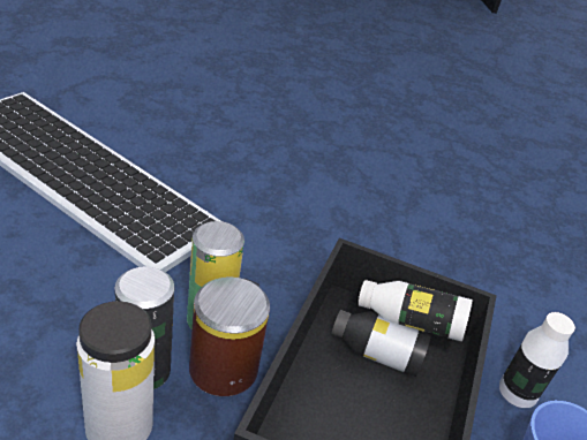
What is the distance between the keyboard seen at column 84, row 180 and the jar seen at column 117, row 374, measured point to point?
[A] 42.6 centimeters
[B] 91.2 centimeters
A

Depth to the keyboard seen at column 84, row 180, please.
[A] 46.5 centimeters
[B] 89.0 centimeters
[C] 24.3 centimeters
B

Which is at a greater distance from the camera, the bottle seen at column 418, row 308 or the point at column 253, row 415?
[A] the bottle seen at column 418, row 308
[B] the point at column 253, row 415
A

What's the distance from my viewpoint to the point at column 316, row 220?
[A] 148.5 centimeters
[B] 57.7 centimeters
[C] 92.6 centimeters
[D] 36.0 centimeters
C

